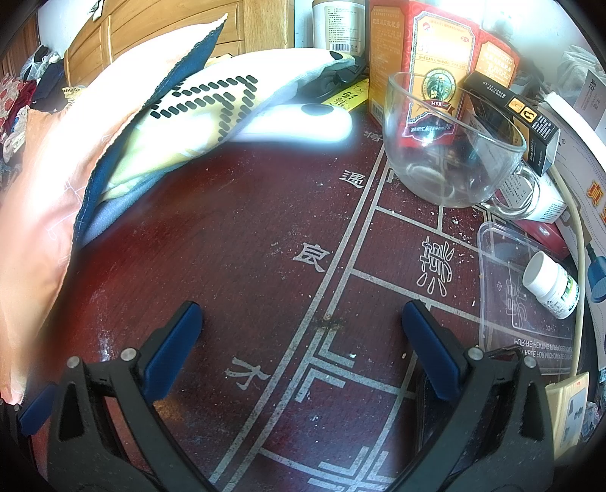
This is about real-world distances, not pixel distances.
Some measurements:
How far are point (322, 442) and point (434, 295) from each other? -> about 10.2 centimeters
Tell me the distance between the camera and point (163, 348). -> about 6.8 centimeters
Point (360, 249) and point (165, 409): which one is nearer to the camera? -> point (165, 409)
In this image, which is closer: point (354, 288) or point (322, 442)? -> point (322, 442)
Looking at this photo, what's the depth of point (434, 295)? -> about 12.2 centimeters
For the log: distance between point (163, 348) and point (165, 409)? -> about 5.3 centimeters
